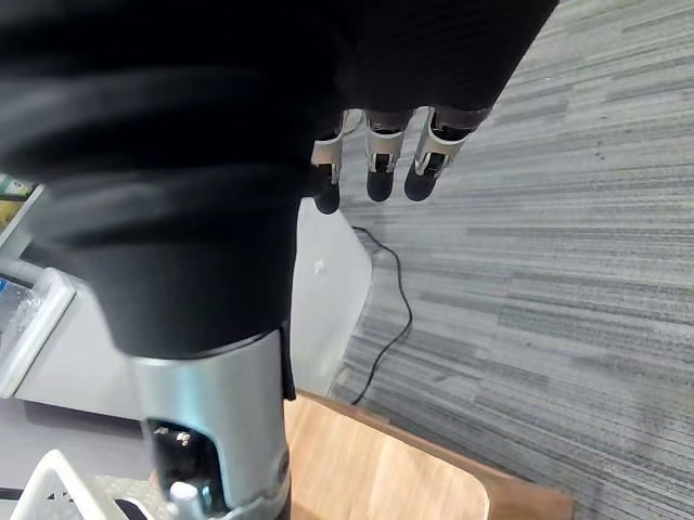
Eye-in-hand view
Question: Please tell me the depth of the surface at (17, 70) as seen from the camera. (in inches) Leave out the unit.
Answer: 2

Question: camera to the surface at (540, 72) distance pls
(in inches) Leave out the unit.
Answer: 37

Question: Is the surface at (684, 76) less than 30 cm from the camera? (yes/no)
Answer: No

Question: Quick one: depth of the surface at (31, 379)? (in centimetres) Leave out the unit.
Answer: 45

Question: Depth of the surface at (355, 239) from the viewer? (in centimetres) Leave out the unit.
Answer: 91

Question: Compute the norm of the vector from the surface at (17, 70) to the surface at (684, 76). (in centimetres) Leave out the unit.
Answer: 107

